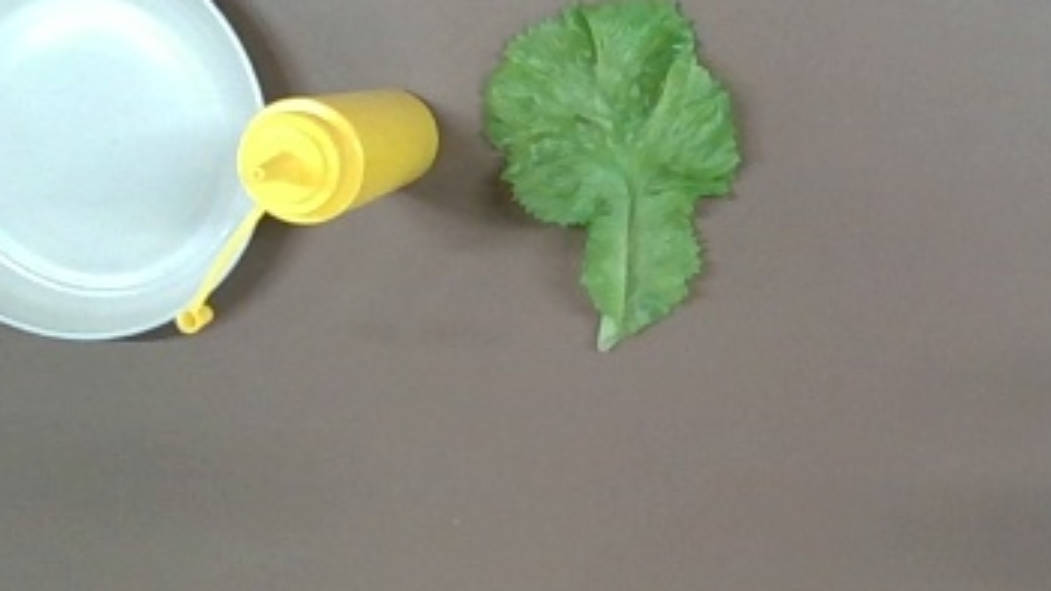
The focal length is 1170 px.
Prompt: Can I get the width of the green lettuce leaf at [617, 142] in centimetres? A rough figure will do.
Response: 11 cm

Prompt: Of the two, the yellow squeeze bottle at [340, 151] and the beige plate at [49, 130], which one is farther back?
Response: the beige plate

